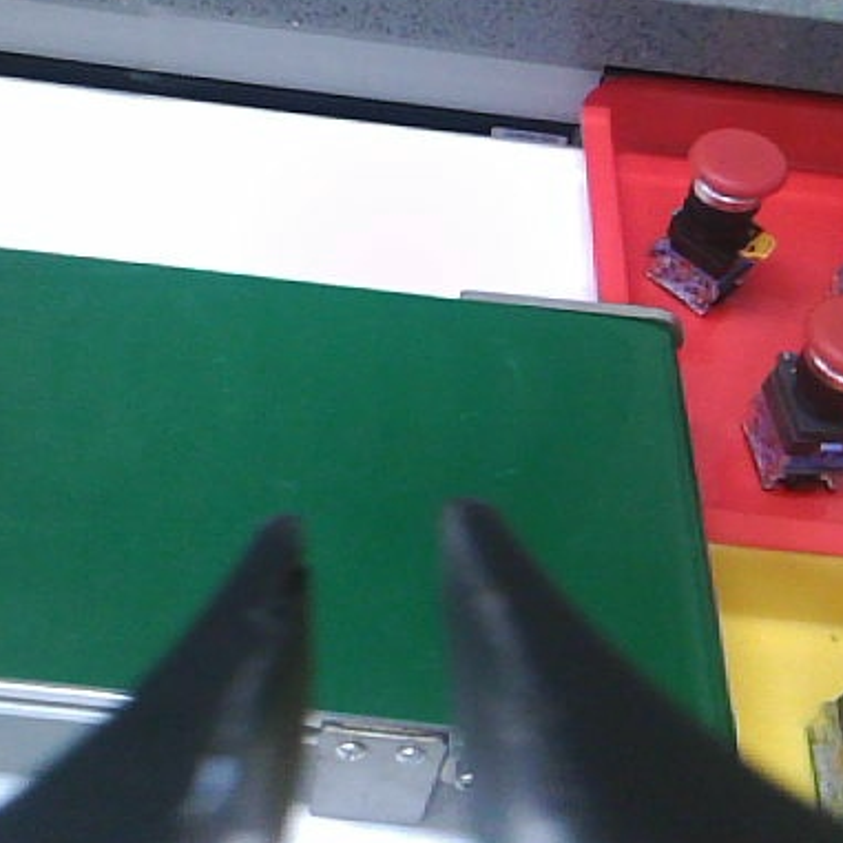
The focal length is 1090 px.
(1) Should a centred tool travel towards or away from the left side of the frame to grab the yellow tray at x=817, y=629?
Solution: Away from.
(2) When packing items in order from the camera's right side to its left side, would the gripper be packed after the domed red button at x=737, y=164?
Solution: Yes.
